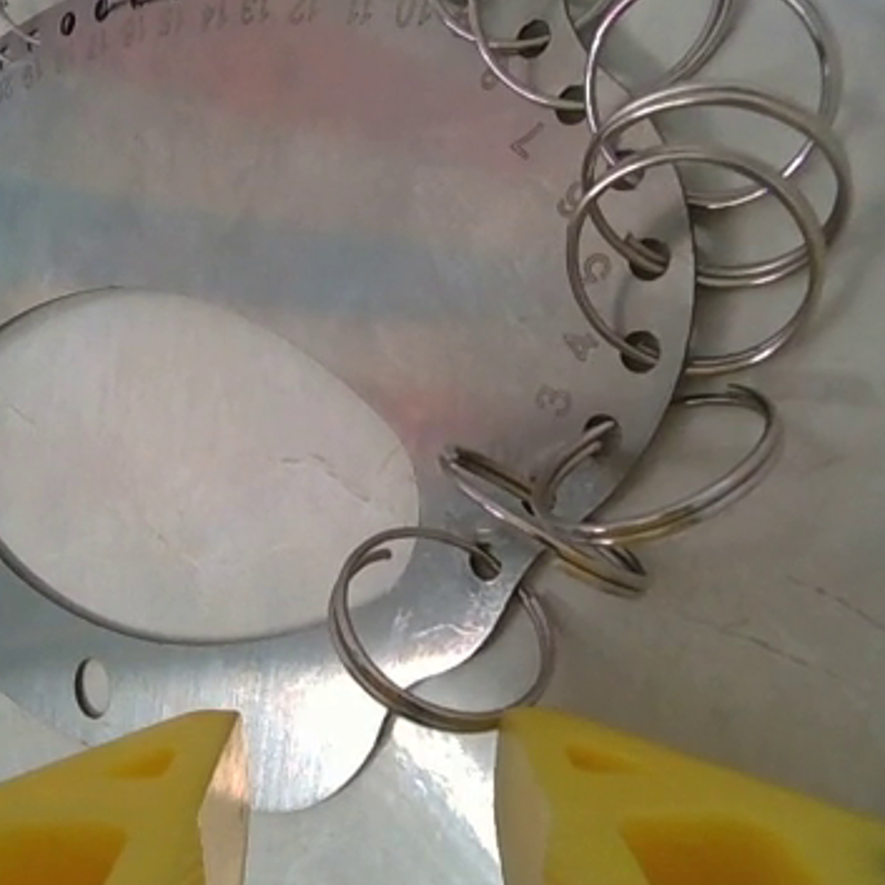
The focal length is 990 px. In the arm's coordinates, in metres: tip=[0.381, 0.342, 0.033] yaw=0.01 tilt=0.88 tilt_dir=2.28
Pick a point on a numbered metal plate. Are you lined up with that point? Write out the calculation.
Numbered metal plate: at (339, 184)
Going straight down, the gripper lands at: (474, 732)
Offset right in the image ≈ -0.017 m
Offset up in the image ≈ 0.067 m
Image right, in the arm's axes = (cos(yaw), sin(yaw)) = (cos(0.01), sin(0.01)) = (1.000, 0.010)
Image up, in the arm's axes = (-sin(yaw), cos(yaw)) = (-0.010, 1.000)
Move = offset right · image right + offset up · image up = -0.017 · (1.000, 0.010) + 0.067 · (-0.010, 1.000) = (-0.018, 0.067) m
New position = tip + move = (0.381, 0.342) + (-0.018, 0.067) = (0.363, 0.409) m
Distance to move = √((-0.018)² + 0.067²) = 0.069 m
Lined up (within 0.02 m)? 0.069 ≥ 0.02, so no
